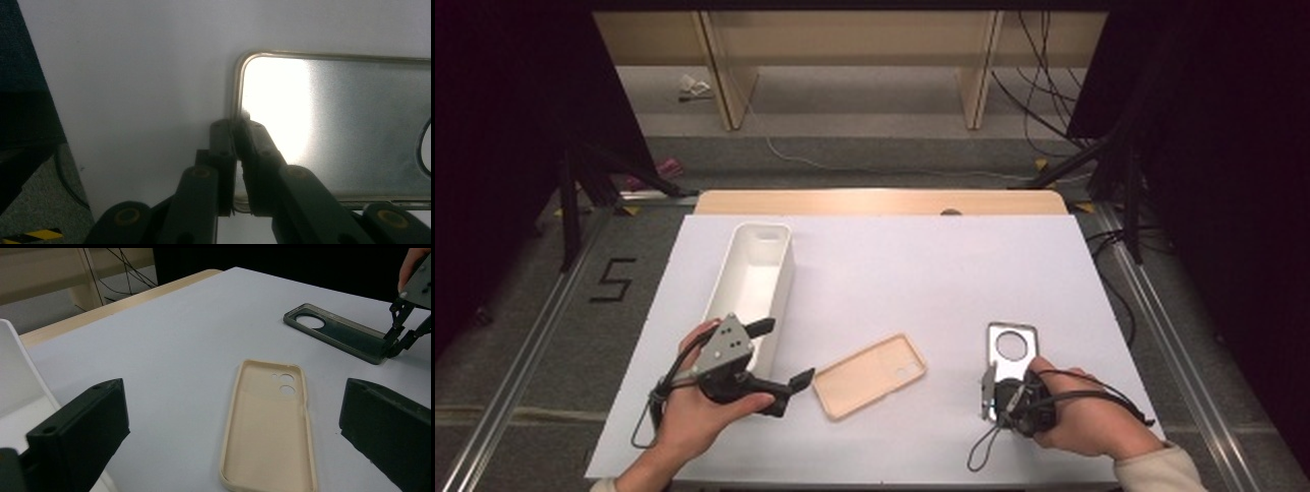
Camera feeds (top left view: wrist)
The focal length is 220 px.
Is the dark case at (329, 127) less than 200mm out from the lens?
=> Yes.
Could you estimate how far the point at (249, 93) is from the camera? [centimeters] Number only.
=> 10.3
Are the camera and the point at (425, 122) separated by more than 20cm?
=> No.
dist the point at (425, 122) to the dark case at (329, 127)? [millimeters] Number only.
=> 52
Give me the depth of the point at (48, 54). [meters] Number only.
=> 0.092
